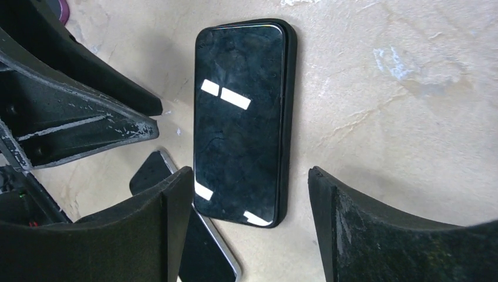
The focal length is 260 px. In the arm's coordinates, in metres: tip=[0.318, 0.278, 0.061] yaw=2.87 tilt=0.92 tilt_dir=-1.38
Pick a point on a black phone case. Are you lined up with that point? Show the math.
Black phone case: pixel (288, 30)
Spot straight below the gripper: (276, 162)
Error right in the picture: about 0.007 m
Error up in the picture: about 0.088 m
Picture right, in the arm's axes = (cos(yaw), sin(yaw)) = (cos(2.87), sin(2.87)) = (-0.963, 0.268)
Picture up, in the arm's axes = (-sin(yaw), cos(yaw)) = (-0.268, -0.963)
Move = error right * picture right + error up * picture up = 0.007 * (-0.963, 0.268) + 0.088 * (-0.268, -0.963) = (-0.030, -0.083) m
Goal = tip + move = (0.318, 0.278) + (-0.030, -0.083) = (0.288, 0.195) m
Distance to move = sqrt((-0.030)^2 + (-0.083)^2) = 0.088 m
Lined up (within 0.02 m)? 0.088 >= 0.02, so no
